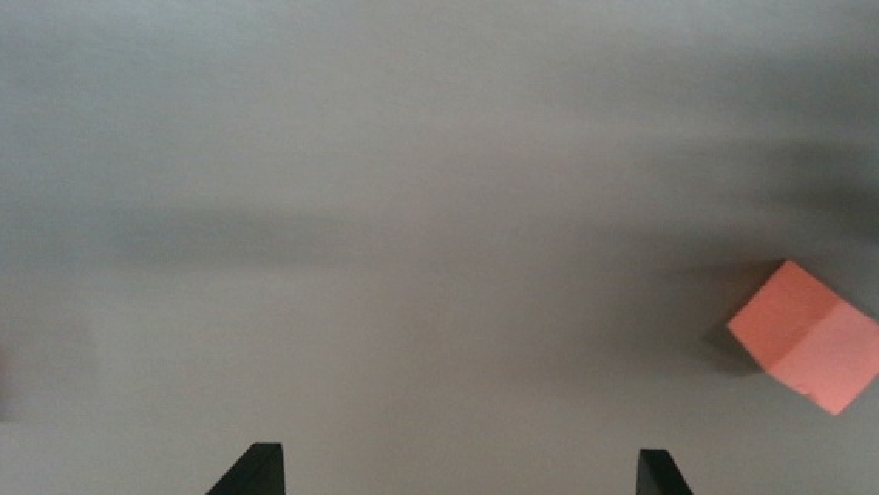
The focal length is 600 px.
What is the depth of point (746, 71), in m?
0.347
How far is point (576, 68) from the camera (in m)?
0.341
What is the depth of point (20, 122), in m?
0.335
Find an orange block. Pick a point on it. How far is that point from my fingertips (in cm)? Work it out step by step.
Where the fingertips would meet: at (461, 482), depth: about 16.4 cm
Orange block: at (808, 337), depth: about 34.7 cm
Forward = object depth - fingertip depth = 34.7 - 16.4 = 18.3 cm
Right of the fingertips: about 19.1 cm
Down from the fingertips: about -1.4 cm
Straight-line distance = sqrt(forward^2 + right^2 + down^2) = sqrt(18.3^2 + 19.1^2 + (-1.4)^2) = 26.5 cm
